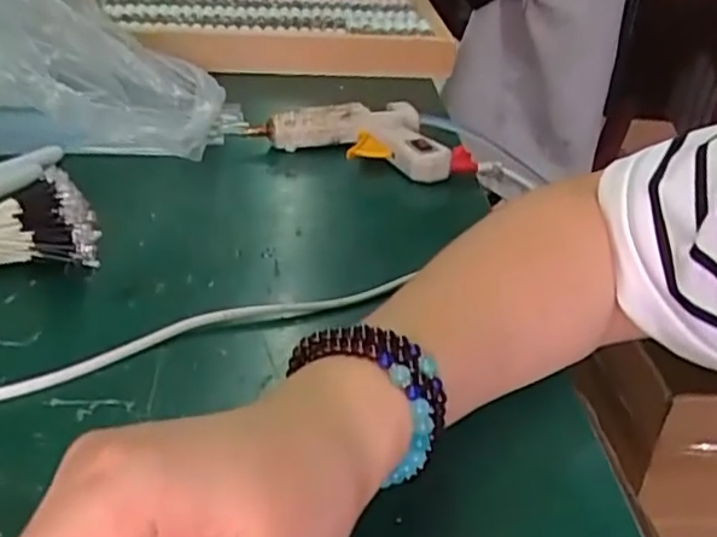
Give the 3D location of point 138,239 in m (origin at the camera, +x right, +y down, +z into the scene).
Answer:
(-0.129, -0.017, 0.422)

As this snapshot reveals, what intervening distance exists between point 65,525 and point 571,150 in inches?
40.48

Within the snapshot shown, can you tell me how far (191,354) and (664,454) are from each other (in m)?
0.681

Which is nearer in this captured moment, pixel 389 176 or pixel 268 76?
pixel 389 176

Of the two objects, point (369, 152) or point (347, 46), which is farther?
point (347, 46)

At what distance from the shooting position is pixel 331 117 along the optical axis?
54.9cm

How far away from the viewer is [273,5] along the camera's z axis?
845 mm

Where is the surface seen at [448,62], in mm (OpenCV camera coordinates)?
(90, -207, 718)

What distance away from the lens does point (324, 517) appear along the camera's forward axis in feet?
0.609

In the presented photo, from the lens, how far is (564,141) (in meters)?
1.060

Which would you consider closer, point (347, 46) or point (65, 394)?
point (65, 394)

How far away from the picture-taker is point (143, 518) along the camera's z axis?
6.18 inches

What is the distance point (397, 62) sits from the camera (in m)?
0.699

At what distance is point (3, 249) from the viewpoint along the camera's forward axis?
0.375 meters

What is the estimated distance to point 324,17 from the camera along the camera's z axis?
82.3 cm

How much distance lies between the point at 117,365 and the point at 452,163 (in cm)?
27.9

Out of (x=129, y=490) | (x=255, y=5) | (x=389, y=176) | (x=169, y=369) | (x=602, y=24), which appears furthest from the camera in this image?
(x=602, y=24)

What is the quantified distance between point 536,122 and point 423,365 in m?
0.941

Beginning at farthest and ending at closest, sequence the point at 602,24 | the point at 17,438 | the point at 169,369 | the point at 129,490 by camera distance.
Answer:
the point at 602,24 > the point at 169,369 > the point at 17,438 > the point at 129,490

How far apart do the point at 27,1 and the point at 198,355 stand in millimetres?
323

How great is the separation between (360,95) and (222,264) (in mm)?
397

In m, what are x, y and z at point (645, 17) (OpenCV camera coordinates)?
(0.487, -0.426, 1.208)

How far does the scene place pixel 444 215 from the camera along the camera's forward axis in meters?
0.525
